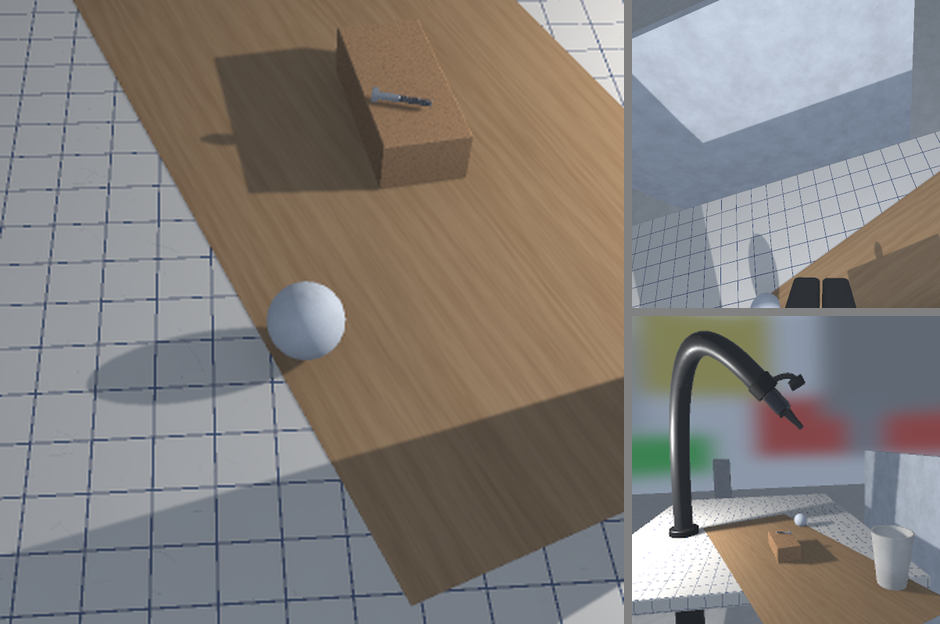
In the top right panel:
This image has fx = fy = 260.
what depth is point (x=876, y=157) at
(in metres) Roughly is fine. 0.44
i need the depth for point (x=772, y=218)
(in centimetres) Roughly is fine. 46
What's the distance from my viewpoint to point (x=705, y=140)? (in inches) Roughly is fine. 29
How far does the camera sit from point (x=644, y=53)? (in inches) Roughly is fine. 20
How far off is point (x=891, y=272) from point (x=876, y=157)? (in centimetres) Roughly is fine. 19
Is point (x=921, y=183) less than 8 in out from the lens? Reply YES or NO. NO
